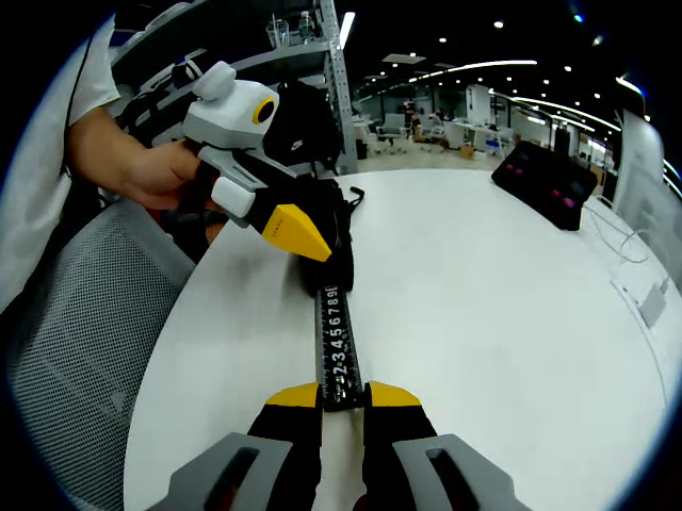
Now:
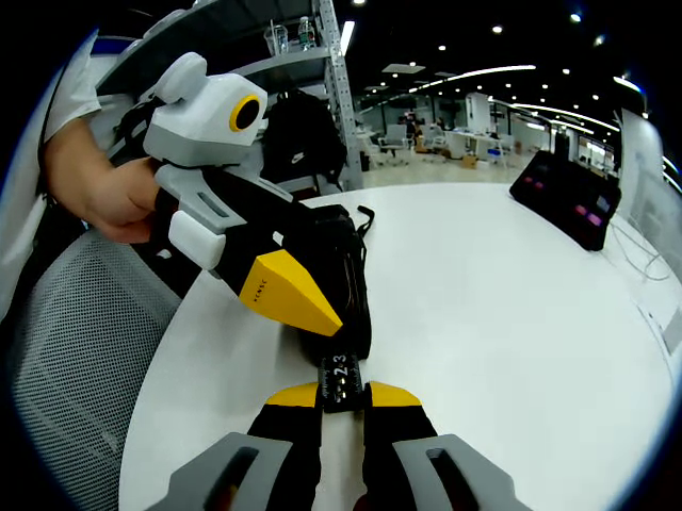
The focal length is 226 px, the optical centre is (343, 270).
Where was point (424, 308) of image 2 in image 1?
[400, 260]
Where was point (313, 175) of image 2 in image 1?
[311, 161]
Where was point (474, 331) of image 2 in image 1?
[440, 278]
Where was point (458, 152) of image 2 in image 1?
[456, 143]
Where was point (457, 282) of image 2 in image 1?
[429, 244]
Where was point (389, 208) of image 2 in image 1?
[380, 190]
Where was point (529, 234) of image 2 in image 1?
[503, 213]
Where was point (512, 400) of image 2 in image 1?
[471, 330]
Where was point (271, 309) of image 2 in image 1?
[284, 241]
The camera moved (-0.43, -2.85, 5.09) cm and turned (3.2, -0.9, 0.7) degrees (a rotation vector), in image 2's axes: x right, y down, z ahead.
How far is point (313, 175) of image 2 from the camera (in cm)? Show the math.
Match in image 1: (311, 161)
Lens distortion: too large to triangulate
Depth ≈ 84.8 cm
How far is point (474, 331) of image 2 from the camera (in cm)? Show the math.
Match in image 1: (440, 278)
Lens distortion: too large to triangulate
Depth ≈ 14.3 cm
